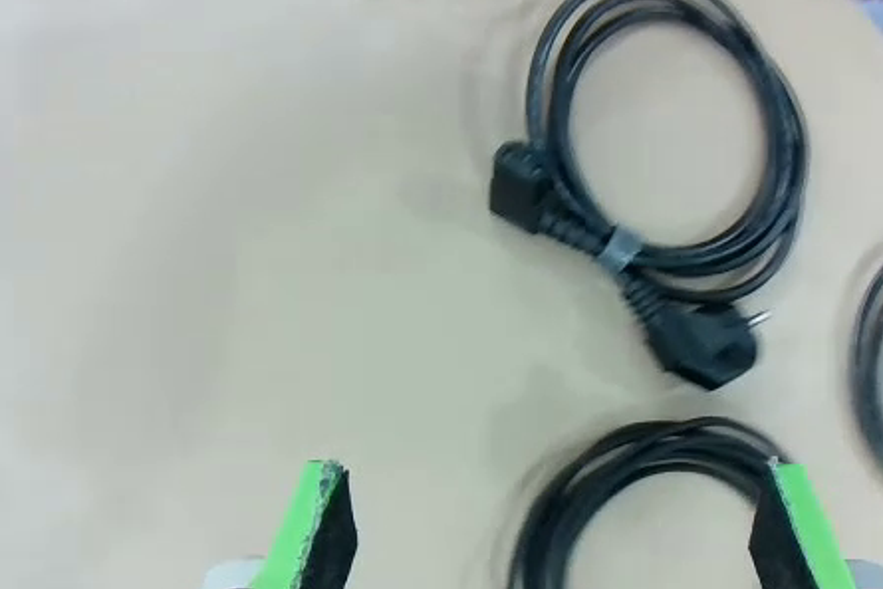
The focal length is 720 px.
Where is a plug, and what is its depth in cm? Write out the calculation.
Location: (518, 173)
Edge pixels: (492, 180), (548, 192)
Size in pixels = √((548 - 492)² + (192 - 180)²) = 57 px
True size ≈ 2.4 cm
Distance = focal length × true size / size in pixels = 720 × 2.4 / 57 = 30.3 cm
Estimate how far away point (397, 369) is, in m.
0.31
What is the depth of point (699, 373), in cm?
30.4
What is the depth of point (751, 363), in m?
0.31
